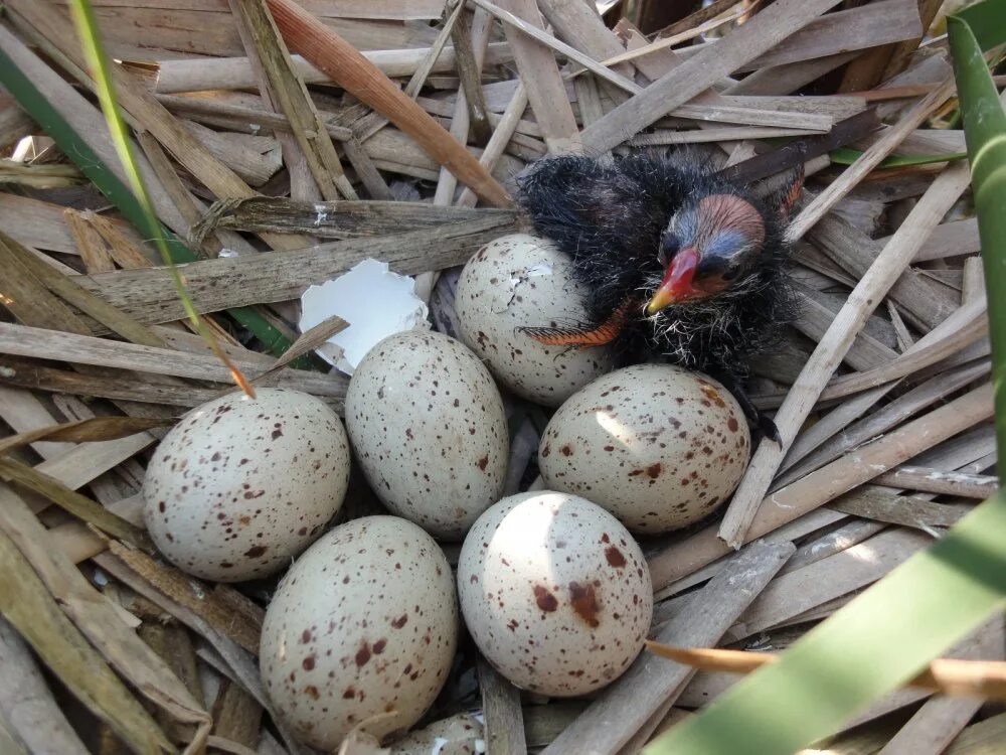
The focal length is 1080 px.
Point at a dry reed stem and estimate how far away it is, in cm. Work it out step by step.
Location: (840, 345)
Edge pixels: (719, 535), (945, 88)
Apparent size = √((945 − 719)² + (535 − 88)²) = 501 px
True size ≈ 10.2 cm
Distance from the camera = focal length × true size / apparent size = 1080 × 10.2 / 501 = 22.0 cm
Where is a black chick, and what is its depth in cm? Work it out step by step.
Location: (667, 262)
Edge pixels: (528, 171), (780, 334)
Apparent size = √((780 − 528)² + (334 − 171)²) = 300 px
True size ≈ 6.2 cm
Distance from the camera = focal length × true size / apparent size = 1080 × 6.2 / 300 = 22.3 cm
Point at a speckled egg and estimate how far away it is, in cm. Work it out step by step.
Location: (429, 431)
Edge pixels: (396, 334), (463, 536)
Apparent size = √((463 − 396)² + (536 − 334)²) = 213 px
True size ≈ 4.1 cm
Distance from the camera = focal length × true size / apparent size = 1080 × 4.1 / 213 = 20.8 cm
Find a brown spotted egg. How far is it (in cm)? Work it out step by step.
Location: (649, 447)
Edge pixels: (538, 447), (749, 445)
Apparent size = √((749 − 538)² + (447 − 445)²) = 211 px
True size ≈ 4.0 cm
Distance from the camera = focal length × true size / apparent size = 1080 × 4.0 / 211 = 20.5 cm
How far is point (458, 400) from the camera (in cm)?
21.0
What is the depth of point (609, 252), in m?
0.225
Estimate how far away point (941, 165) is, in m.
0.231
